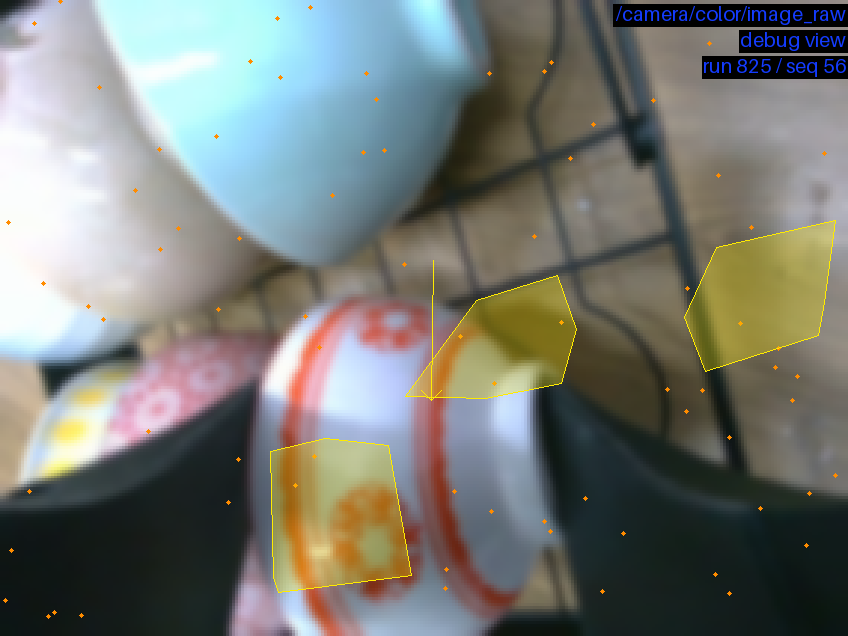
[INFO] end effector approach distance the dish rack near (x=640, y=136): 3.0 centimetres
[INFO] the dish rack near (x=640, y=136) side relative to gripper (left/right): right
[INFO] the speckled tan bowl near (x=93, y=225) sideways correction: left: 9.1 centimetres
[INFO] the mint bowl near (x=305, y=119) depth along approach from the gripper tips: 2.9 centimetres
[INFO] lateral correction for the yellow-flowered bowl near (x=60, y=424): left
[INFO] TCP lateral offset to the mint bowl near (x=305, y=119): left: 2.1 centimetres
